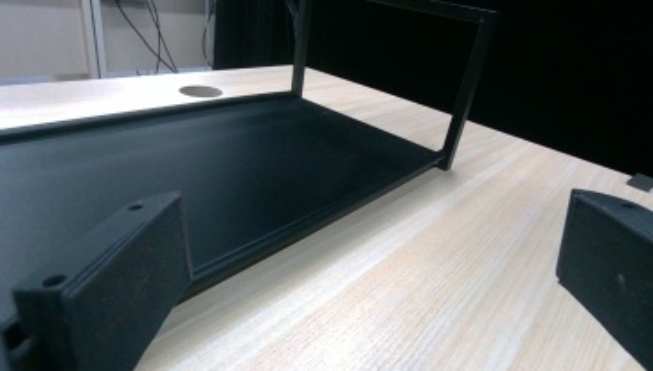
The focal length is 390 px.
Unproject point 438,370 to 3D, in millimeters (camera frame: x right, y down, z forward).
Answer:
(47, 77, 164)

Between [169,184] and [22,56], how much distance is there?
148.3 cm

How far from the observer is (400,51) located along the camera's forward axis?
1.12 metres

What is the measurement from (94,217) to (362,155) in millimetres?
205

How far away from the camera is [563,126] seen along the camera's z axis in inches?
36.29

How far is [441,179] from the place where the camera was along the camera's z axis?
0.34 m

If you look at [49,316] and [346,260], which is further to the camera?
[346,260]

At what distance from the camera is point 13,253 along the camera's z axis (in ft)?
0.61

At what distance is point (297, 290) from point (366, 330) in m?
0.04

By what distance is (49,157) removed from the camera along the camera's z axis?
265mm

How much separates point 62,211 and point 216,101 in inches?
8.18

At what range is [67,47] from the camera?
1.41 metres

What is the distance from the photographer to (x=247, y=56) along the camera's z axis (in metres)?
1.59

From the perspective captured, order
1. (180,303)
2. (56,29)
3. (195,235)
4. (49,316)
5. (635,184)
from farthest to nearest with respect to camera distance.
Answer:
1. (56,29)
2. (635,184)
3. (195,235)
4. (180,303)
5. (49,316)

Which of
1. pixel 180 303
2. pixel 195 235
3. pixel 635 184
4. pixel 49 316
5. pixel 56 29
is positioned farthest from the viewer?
pixel 56 29

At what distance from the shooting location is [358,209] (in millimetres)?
272

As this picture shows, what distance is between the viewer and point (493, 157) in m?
0.40

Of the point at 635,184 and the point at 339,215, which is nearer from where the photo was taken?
the point at 339,215

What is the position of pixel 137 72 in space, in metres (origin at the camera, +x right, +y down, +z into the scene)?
(-0.774, -0.462, 1.616)

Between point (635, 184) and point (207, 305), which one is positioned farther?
point (635, 184)

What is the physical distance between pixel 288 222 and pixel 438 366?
11.4 centimetres

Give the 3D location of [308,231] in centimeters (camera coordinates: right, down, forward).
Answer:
(-1.0, 2.7, 23.2)

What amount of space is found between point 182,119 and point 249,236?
0.600 ft
